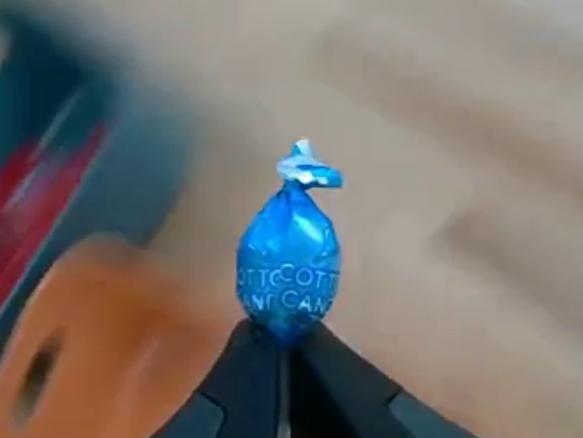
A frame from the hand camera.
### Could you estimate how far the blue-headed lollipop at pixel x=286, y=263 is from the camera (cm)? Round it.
10 centimetres

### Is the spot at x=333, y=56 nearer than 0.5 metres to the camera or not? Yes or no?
yes

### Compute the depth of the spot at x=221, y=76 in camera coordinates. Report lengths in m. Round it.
0.32 metres

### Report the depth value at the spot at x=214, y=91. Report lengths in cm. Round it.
32 centimetres

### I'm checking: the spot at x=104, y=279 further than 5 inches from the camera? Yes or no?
yes

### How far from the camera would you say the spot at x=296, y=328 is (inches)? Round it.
4 inches

